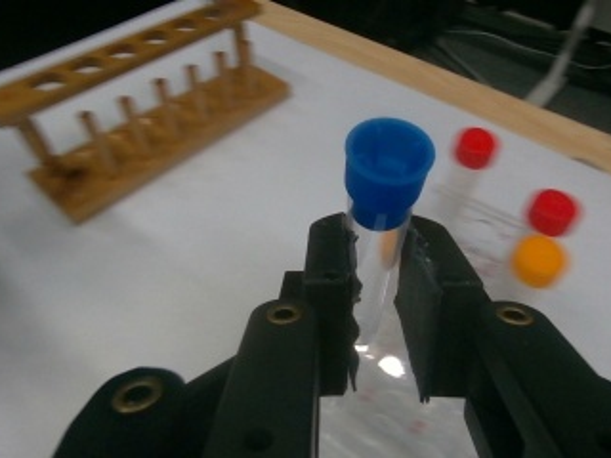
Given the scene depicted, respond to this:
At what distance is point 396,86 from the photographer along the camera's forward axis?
452 mm

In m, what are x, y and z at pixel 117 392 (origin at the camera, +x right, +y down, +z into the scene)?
(-0.026, 0.023, 0.060)

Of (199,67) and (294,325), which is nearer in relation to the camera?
(294,325)

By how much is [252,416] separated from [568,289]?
31.2 cm

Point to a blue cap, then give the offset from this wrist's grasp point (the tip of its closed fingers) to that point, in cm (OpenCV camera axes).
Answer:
(388,180), offset (-0.3, -1.7, -4.3)

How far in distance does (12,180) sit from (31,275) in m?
0.108

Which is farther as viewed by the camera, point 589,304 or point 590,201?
point 590,201

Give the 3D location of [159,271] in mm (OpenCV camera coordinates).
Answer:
(-104, 31, 303)

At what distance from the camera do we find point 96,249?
316mm

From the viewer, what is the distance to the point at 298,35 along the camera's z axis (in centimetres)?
56.2

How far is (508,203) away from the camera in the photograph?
34.3cm

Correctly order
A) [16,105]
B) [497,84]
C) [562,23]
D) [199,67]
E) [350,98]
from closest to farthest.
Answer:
[16,105] < [350,98] < [199,67] < [497,84] < [562,23]

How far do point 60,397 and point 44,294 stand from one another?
7.7 cm

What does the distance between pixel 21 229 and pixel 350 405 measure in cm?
27.8

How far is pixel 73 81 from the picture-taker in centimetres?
30.3

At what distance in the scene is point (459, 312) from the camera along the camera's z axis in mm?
73

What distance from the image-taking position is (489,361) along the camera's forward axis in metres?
0.063

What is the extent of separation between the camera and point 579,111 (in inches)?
56.25
